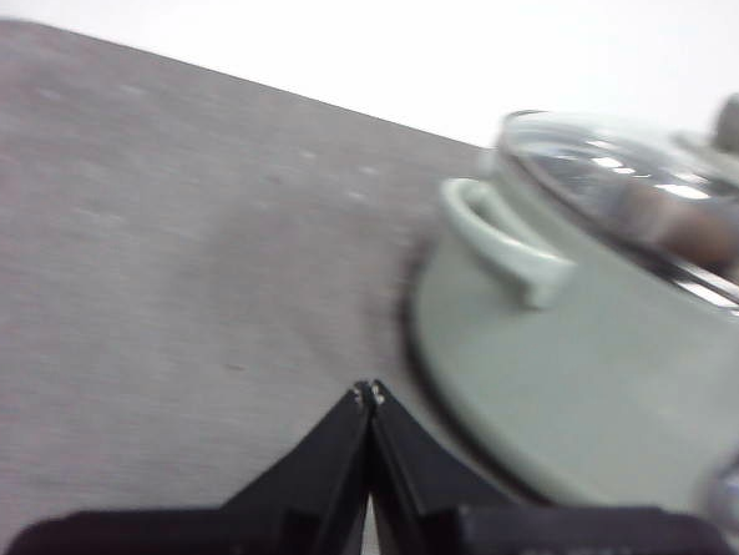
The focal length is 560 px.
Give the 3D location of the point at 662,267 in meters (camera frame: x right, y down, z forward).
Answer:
(0.108, -0.004, 0.210)

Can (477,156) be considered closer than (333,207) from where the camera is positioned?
No

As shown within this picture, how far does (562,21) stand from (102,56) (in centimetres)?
55.4

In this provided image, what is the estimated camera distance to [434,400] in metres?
0.325

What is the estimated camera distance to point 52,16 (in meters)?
0.666

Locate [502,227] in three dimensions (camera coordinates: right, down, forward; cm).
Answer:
(6.0, -2.3, 25.7)

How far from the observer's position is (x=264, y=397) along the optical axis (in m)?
0.288

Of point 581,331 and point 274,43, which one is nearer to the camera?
point 581,331

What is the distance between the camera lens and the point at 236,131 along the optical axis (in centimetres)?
57.3

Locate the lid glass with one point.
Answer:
[608,172]

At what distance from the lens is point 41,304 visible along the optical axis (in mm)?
294

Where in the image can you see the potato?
(673, 223)

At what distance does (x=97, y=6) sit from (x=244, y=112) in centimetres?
22.8

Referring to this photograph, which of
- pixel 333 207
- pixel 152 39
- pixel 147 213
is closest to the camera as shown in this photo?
pixel 147 213

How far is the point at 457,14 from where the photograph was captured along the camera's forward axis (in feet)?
2.330

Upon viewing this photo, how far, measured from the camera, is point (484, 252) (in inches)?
9.36

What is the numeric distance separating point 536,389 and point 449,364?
0.056 metres

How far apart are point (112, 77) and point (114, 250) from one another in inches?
12.90

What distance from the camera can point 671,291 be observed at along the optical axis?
210 millimetres
